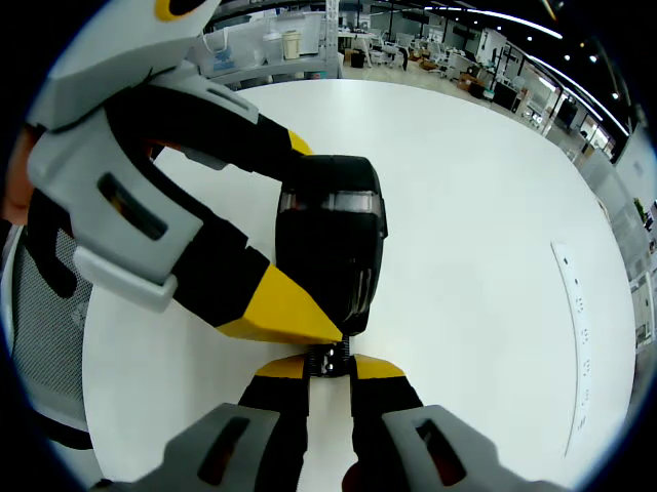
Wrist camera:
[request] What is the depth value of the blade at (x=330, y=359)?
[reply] Somewhere near 109 mm.
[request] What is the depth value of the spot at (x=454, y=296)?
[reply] Somewhere near 144 mm.
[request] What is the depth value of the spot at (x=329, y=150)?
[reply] Somewhere near 228 mm.
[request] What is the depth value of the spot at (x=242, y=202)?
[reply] Somewhere near 188 mm.
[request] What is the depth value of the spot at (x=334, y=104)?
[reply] Somewhere near 301 mm.
